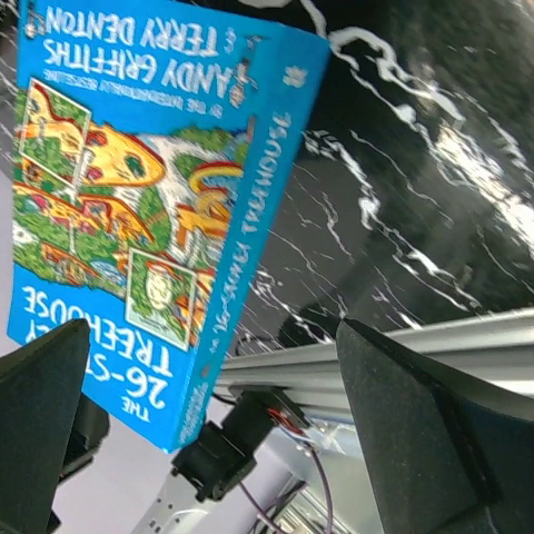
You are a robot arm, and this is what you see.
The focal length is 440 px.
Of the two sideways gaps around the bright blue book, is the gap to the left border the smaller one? yes
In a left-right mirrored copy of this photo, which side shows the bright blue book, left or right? right
